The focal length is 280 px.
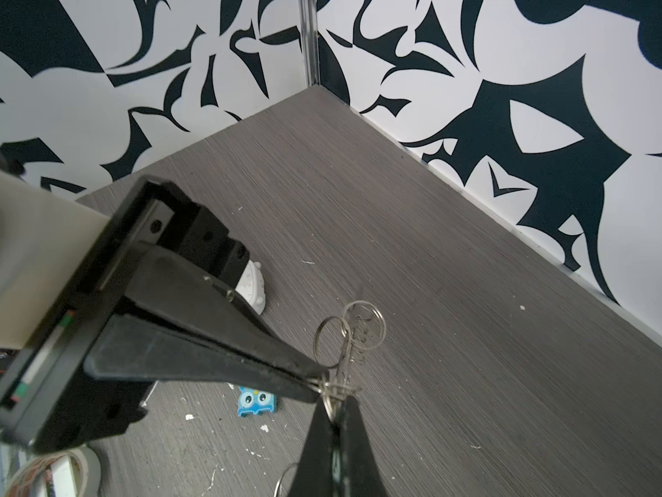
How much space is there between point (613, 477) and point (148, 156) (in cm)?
100.3

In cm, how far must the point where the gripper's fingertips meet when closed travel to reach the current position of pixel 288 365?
2.2

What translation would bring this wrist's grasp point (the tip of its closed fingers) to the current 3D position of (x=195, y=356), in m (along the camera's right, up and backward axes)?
(-0.049, 0.016, -0.005)

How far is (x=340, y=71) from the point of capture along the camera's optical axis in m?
0.737

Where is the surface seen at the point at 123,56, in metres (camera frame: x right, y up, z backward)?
(-0.410, 0.357, -0.562)

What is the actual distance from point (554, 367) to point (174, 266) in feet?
1.639

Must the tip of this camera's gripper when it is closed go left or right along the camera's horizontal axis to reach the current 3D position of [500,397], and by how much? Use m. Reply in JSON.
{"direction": "right", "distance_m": 0.233}

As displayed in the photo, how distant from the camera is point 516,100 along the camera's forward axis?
0.438 meters

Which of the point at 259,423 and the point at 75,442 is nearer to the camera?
the point at 75,442

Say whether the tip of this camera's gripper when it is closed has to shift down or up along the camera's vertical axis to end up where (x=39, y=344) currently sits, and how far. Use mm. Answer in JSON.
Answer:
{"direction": "up", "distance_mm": 20}

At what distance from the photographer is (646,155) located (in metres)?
0.348

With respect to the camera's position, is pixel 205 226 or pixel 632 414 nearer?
pixel 205 226

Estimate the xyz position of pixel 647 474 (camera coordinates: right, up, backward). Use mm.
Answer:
(385, -256, -324)

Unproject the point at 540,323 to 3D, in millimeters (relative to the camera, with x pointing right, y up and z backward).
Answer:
(327, -110, -422)

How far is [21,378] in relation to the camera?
96mm

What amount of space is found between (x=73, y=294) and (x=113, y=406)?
0.046m

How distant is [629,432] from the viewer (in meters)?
0.346

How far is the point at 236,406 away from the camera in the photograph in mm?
380

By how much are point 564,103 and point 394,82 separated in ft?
1.086

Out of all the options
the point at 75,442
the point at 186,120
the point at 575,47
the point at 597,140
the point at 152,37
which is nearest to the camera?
the point at 75,442

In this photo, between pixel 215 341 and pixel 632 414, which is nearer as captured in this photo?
pixel 215 341

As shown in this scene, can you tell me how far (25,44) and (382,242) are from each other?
682 mm

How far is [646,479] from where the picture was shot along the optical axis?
12.68 inches

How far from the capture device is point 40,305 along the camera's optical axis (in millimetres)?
103

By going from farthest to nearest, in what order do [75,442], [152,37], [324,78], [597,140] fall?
[324,78] > [152,37] > [597,140] > [75,442]

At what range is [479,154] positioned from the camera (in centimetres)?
53.2

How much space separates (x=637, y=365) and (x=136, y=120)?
39.91 inches
